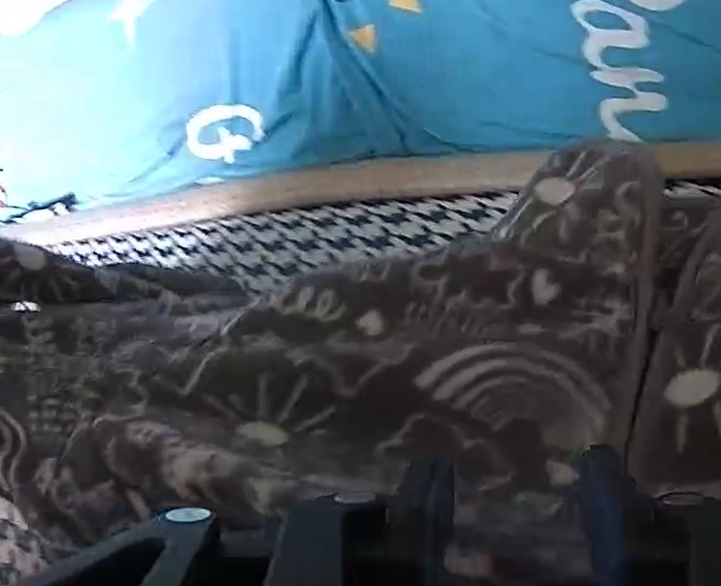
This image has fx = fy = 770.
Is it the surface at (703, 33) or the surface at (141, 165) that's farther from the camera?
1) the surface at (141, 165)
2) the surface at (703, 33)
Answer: 1
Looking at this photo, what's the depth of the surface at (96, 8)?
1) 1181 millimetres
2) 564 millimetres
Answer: 2
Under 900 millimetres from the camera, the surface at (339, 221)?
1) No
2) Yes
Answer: 2
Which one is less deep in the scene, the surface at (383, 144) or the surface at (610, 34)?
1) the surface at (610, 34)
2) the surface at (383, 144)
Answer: 1
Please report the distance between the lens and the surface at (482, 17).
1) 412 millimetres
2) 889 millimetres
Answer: 1
